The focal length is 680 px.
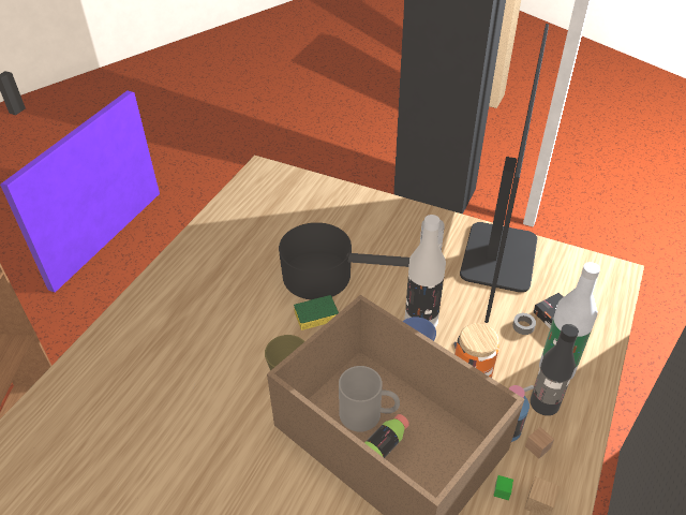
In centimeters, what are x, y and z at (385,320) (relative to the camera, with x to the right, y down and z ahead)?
(8.4, 12.4, 133.4)

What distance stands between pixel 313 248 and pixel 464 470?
0.757 metres

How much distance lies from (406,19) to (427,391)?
1616 mm

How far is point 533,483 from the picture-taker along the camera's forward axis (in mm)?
1201

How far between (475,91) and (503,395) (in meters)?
1.638

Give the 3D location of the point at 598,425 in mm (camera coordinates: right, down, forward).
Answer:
(509, 334, 1335)

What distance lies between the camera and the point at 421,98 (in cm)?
269.0

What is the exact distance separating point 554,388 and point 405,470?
325mm

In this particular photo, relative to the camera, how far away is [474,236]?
172.4cm

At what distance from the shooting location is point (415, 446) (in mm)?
1303

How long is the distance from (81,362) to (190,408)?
278mm

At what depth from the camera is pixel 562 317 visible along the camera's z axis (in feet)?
4.255

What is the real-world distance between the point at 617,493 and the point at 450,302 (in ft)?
2.874

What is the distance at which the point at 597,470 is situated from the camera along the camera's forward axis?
1.265 m

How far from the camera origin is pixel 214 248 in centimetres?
171.6

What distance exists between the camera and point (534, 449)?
1.281 meters

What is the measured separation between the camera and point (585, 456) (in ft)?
4.220

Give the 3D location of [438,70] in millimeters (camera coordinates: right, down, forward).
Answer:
(367, -715, 2577)

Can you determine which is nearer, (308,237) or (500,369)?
(500,369)

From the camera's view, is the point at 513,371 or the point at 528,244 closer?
the point at 513,371
